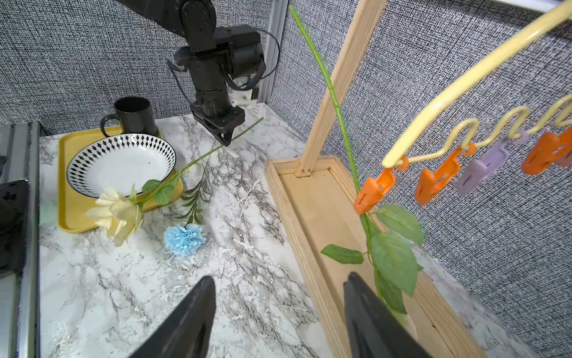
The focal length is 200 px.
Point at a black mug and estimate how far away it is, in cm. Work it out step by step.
Location: (135, 112)
Edge pixels: (128, 97), (128, 132)
Apparent size = 132 - 97 = 35 px
True size: about 9.6 cm
Depth = focal length * true size / apparent size = 200 * 9.6 / 35 = 54.9 cm
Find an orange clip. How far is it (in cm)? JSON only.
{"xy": [432, 183], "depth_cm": 19.9}
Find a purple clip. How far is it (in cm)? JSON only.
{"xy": [481, 168], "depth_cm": 19.8}
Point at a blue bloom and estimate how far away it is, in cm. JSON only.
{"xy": [183, 240], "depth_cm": 37.0}
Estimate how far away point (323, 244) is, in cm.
47.8
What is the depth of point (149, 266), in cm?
37.3
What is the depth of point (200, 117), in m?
0.393
